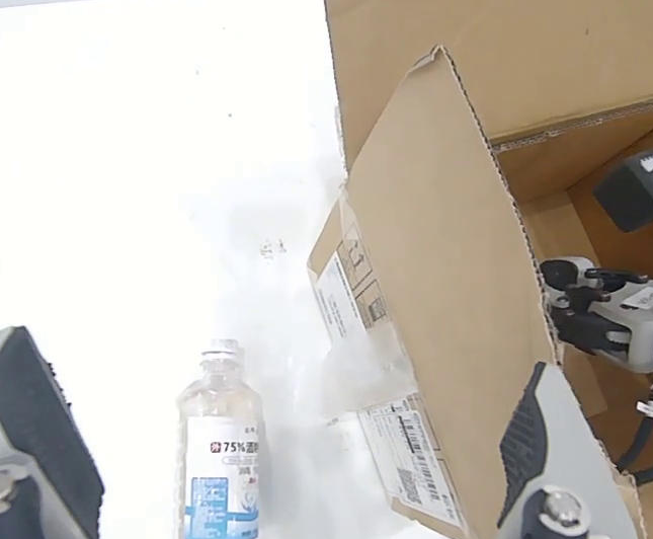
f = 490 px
[request] Give me the range from the camera to point 330,255. Report lengths in centimeters.
[reply] 38.0 cm
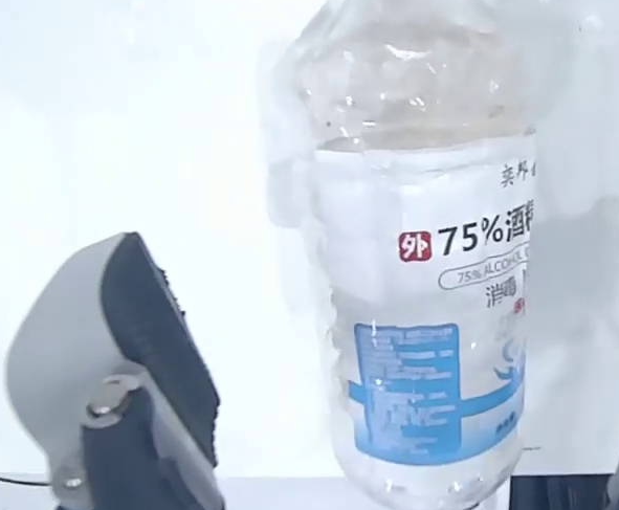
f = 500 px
[request] Give me the range from the camera to point 291,173. Report lengths in centimeters.
[reply] 17.4 cm
